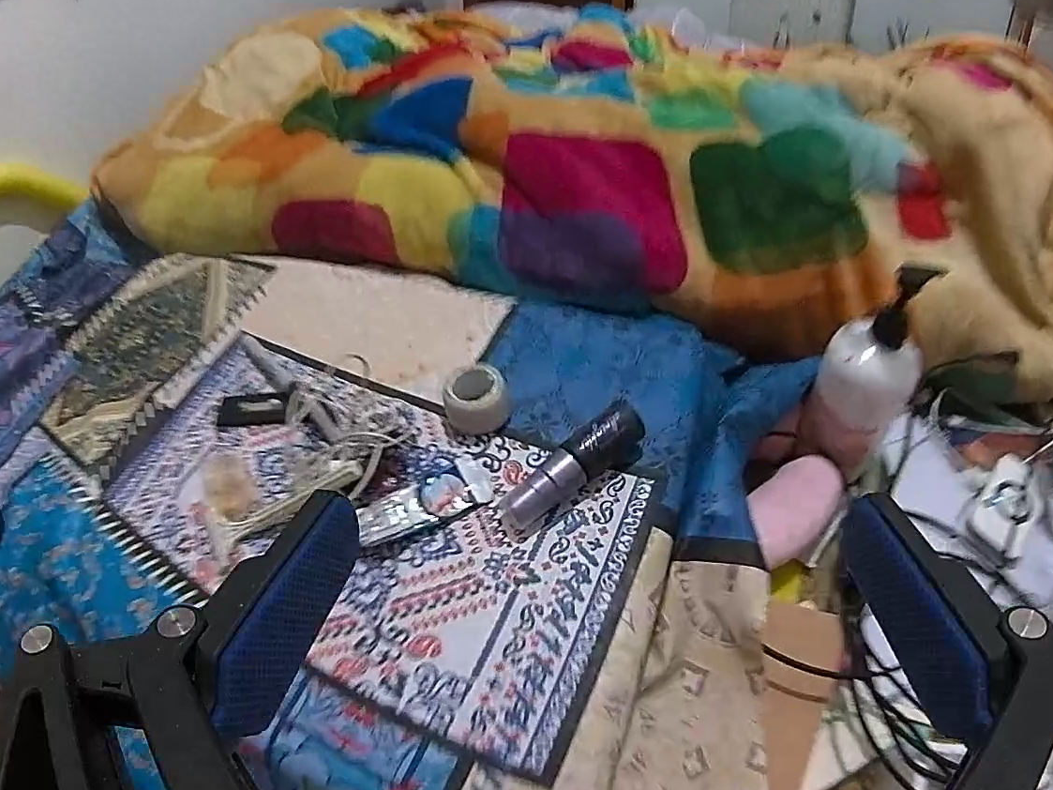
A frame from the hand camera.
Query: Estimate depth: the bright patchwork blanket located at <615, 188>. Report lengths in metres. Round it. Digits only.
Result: 0.45
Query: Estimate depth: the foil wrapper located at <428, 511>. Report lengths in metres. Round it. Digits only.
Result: 0.29
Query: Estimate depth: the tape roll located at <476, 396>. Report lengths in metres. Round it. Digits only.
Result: 0.34
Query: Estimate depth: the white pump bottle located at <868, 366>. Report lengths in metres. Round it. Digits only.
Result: 0.36
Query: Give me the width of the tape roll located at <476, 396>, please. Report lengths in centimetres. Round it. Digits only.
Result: 4
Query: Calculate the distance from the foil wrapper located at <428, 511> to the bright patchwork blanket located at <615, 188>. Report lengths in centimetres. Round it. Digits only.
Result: 29
